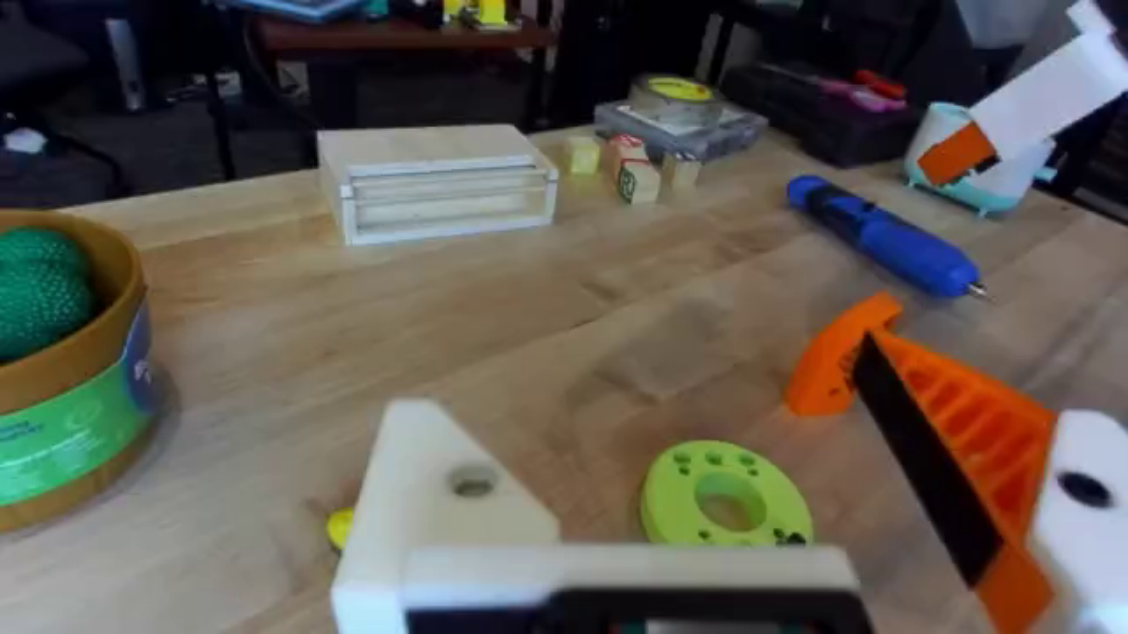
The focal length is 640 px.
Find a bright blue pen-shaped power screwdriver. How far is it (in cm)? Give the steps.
Pixel: (903, 247)
Edges: (788, 188), (986, 293)
Size in pixels = sqrt((986 - 788)^2 + (293 - 188)^2) = 224 px
Physical size ≈ 20.8 cm
Distance = focal length * physical size / size in pixels = 640 * 20.8 / 224 = 59.4 cm
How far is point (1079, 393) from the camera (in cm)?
49.1
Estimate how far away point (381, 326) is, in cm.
44.1
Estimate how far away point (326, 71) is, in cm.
142.6
